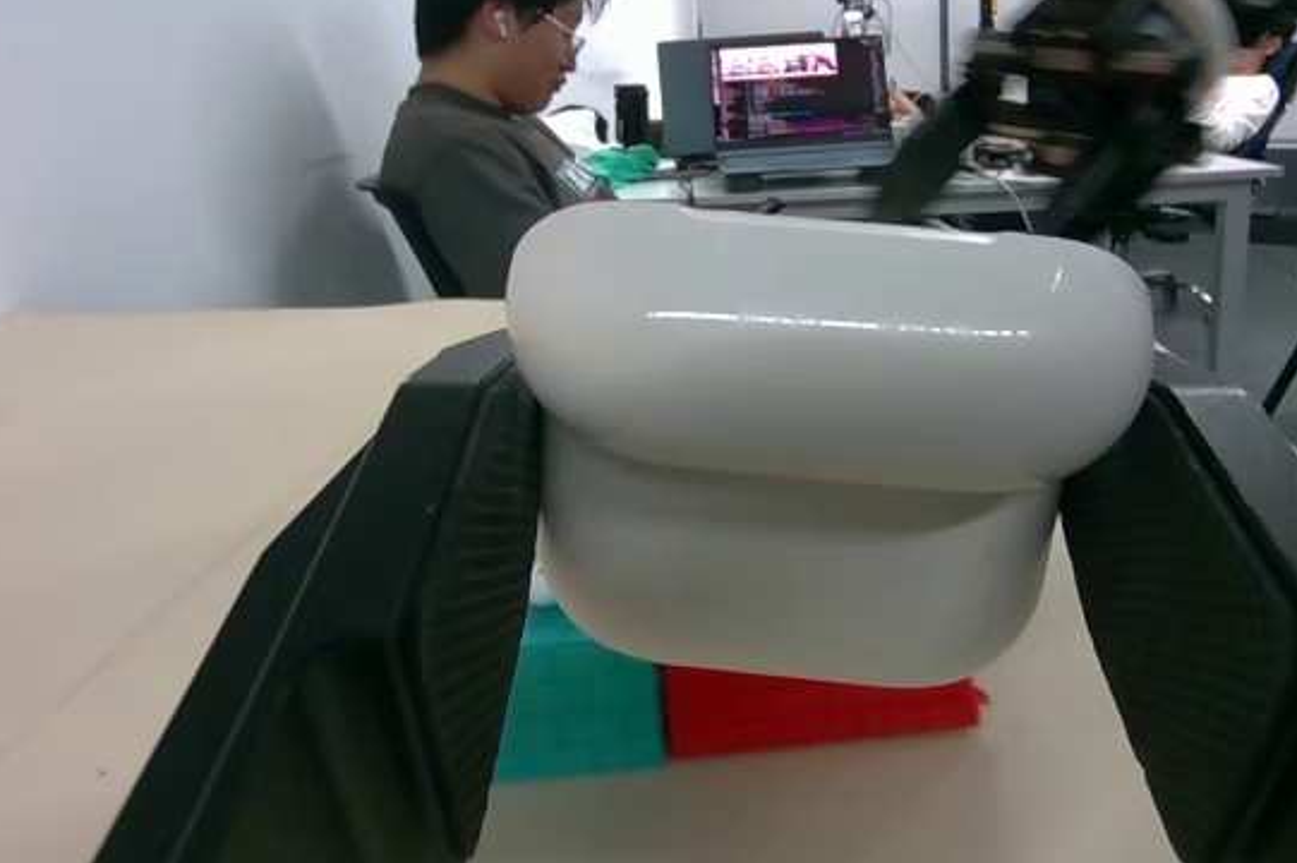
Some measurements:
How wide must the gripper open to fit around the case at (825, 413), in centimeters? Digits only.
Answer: 4.5
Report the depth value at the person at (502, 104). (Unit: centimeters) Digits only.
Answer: 110.1
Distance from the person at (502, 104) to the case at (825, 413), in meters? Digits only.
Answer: 1.085
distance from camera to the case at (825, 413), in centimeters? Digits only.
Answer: 7.4
